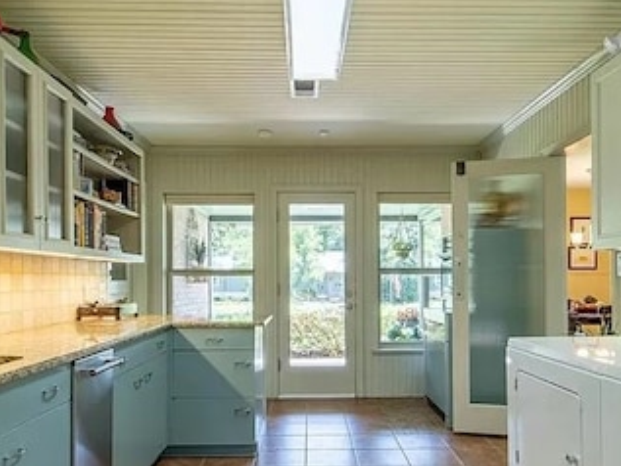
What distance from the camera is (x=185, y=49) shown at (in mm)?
3139

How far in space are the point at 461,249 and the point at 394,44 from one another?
1635 millimetres

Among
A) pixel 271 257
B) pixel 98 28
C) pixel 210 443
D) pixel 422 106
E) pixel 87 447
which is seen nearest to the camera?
pixel 87 447

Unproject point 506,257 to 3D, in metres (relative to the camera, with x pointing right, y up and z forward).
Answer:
(1.45, -0.19, 3.98)

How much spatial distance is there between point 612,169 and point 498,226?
5.53ft

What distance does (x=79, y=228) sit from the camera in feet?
10.5

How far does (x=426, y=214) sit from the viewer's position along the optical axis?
5321mm

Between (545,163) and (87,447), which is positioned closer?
(87,447)

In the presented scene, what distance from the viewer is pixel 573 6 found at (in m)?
2.65

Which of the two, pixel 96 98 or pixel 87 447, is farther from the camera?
pixel 96 98

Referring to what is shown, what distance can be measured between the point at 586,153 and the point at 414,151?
166cm

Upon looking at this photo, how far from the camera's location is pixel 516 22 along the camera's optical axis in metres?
2.80

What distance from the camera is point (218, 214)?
17.5ft

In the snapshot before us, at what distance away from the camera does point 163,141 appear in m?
5.08

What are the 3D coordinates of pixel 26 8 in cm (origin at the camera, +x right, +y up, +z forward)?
(-134, 105, 269)

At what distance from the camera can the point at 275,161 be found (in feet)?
17.3

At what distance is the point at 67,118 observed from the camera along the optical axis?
2974 mm

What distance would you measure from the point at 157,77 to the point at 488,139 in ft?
9.76

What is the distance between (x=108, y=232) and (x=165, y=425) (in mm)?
1566

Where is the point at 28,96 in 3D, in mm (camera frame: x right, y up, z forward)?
(-1290, 615, 2578)

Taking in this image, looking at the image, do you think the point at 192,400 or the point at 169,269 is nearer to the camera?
the point at 192,400

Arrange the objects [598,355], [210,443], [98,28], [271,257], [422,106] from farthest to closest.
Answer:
[271,257] > [422,106] > [210,443] > [98,28] > [598,355]

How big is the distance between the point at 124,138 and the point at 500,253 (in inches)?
111
